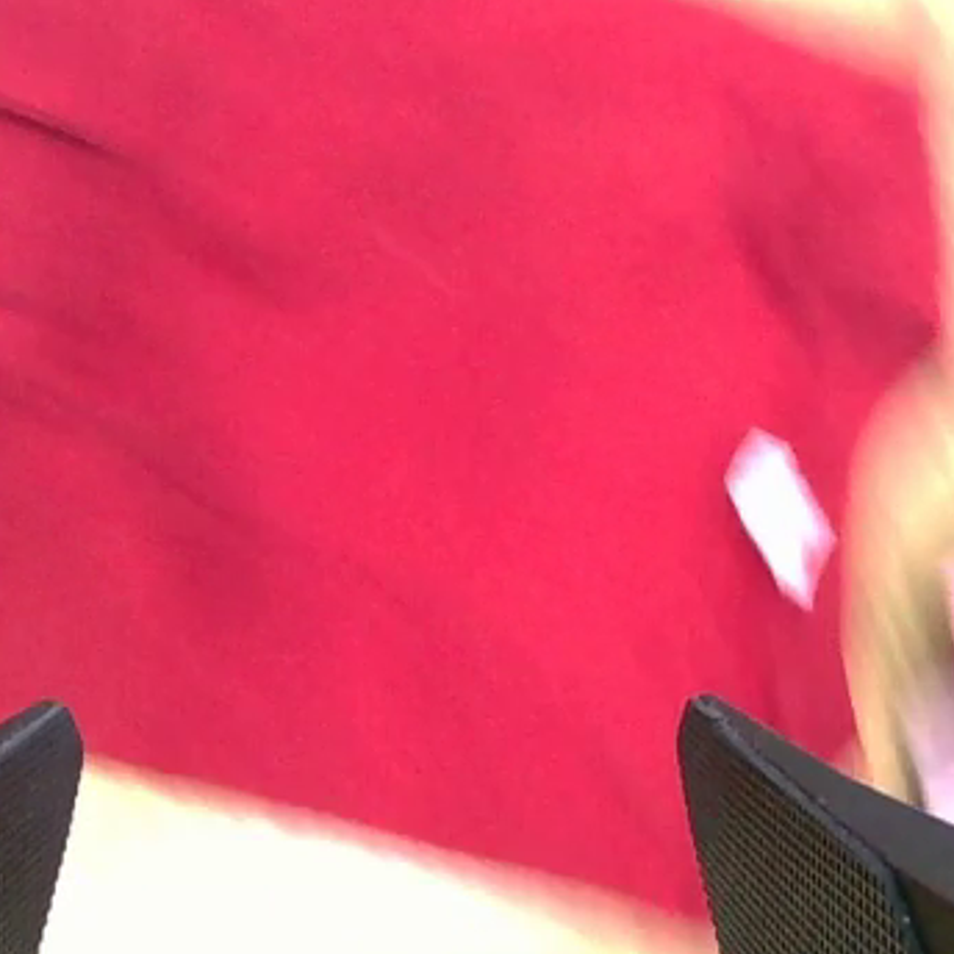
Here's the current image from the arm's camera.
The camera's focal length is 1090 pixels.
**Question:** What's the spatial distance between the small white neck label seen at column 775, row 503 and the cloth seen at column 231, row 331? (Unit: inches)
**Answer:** 7.0

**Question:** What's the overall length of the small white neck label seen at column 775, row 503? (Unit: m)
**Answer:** 0.053

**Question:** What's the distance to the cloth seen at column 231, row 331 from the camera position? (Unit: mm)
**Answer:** 311

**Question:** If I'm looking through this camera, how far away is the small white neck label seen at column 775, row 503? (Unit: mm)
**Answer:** 346

